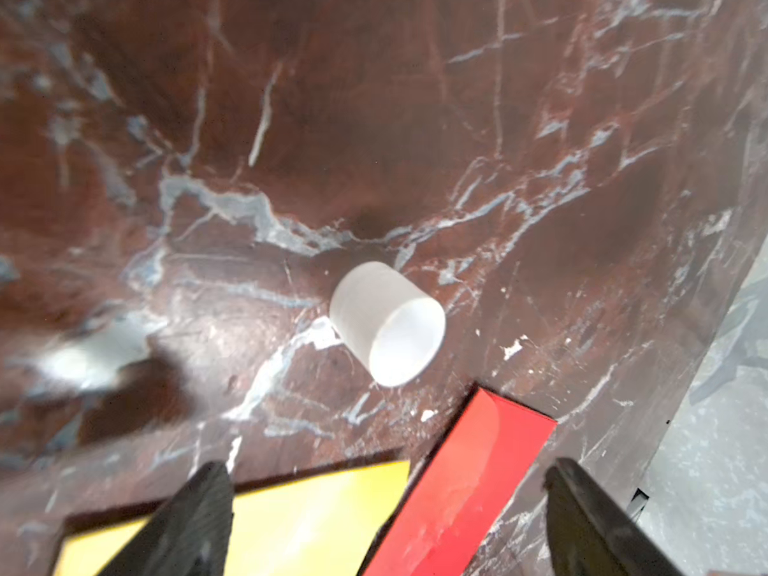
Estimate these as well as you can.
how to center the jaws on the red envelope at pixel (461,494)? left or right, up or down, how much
right by 3.5 centimeters; down by 10.4 centimeters
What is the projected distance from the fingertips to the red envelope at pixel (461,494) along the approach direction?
6.7 centimeters
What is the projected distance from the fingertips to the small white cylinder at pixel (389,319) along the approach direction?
2.1 centimeters
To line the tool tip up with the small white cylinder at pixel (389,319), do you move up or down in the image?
up
